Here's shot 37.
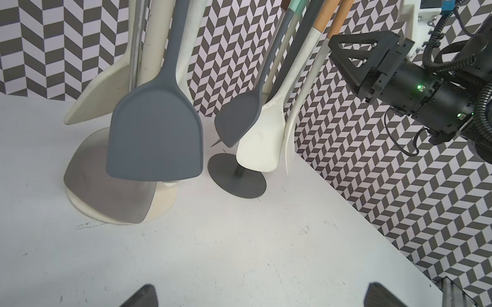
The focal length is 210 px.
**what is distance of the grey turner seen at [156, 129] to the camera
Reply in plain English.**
Looking through the camera, the grey turner seen at [156, 129] is about 21.9 cm away.

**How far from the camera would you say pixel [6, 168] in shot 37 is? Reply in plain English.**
The depth at pixel [6, 168] in shot 37 is 26.9 cm.

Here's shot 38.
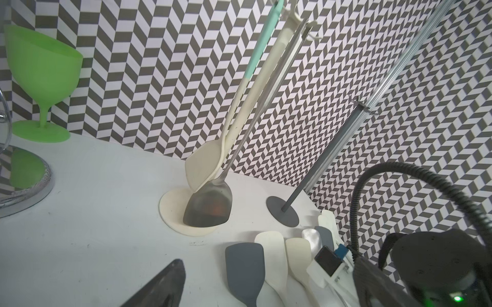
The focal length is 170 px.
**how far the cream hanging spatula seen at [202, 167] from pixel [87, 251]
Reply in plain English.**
In the real scene, the cream hanging spatula seen at [202, 167] and pixel [87, 251] are separated by 20.2 cm, point to point.

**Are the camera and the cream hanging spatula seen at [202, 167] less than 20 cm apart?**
no

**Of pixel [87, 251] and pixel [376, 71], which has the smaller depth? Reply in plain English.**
Checking pixel [87, 251] against pixel [376, 71], the one with less depth is pixel [87, 251].

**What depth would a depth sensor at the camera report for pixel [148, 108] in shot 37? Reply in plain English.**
From where the picture was taken, pixel [148, 108] in shot 37 is about 21.0 cm away.

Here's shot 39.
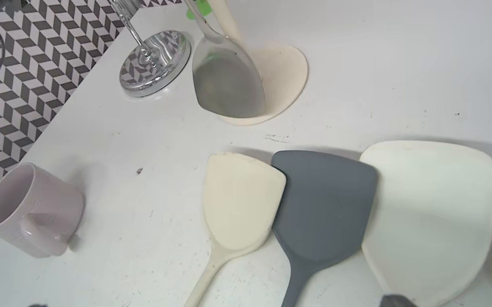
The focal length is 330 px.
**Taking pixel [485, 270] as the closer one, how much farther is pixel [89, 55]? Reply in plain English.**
The additional distance from the camera to pixel [89, 55], beyond pixel [485, 270], is 46.3 cm.

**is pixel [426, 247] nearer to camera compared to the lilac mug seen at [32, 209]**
yes

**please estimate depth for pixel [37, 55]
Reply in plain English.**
The depth of pixel [37, 55] is 62.6 cm.

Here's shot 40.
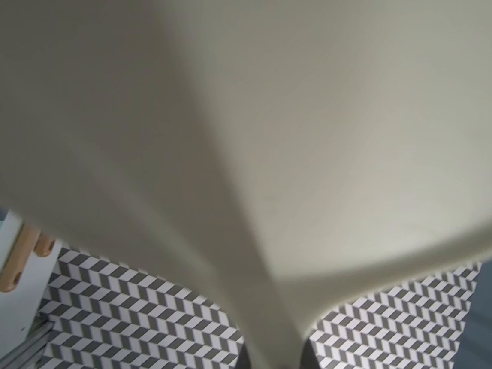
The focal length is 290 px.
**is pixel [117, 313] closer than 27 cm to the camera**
no

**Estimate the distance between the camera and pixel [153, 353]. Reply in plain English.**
Relative to the camera, pixel [153, 353] sits at a depth of 61.5 cm.

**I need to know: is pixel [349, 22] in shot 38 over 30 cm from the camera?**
yes

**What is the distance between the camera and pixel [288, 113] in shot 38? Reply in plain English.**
In camera coordinates, pixel [288, 113] in shot 38 has a depth of 65.2 cm.

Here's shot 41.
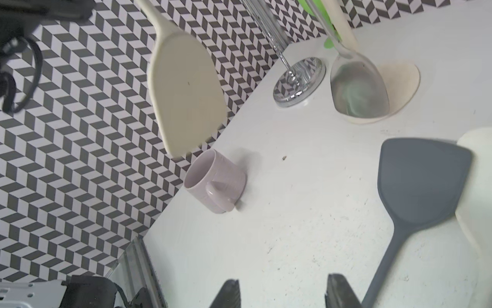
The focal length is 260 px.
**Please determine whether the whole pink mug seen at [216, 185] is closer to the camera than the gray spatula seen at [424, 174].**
no

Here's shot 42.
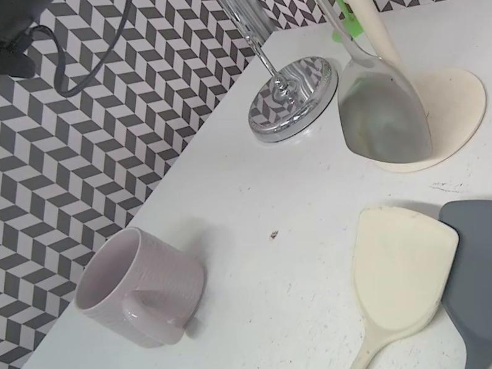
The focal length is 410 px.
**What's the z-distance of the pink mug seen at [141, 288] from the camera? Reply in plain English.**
Measured from the camera, the pink mug seen at [141, 288] is 43.9 cm away.

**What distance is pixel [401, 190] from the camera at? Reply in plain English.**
The z-distance from the camera to pixel [401, 190] is 37.8 cm.

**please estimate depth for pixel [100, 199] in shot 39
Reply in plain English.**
The estimated depth of pixel [100, 199] in shot 39 from the camera is 43.5 cm.

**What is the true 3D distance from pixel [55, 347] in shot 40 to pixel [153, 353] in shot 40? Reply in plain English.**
A string stretched from pixel [55, 347] in shot 40 to pixel [153, 353] in shot 40 would measure 18.6 cm.

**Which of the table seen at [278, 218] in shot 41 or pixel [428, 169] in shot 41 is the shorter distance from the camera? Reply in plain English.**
Of the table seen at [278, 218] in shot 41 and pixel [428, 169] in shot 41, nearest the camera position is pixel [428, 169] in shot 41.

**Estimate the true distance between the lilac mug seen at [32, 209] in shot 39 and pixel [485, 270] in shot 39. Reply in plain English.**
Pixel [485, 270] in shot 39 lies at a distance from the lilac mug seen at [32, 209] in shot 39 of about 43.8 cm.

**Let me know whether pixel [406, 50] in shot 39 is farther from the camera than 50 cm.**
no

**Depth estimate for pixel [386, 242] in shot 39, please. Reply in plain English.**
The estimated depth of pixel [386, 242] in shot 39 from the camera is 28.6 cm.

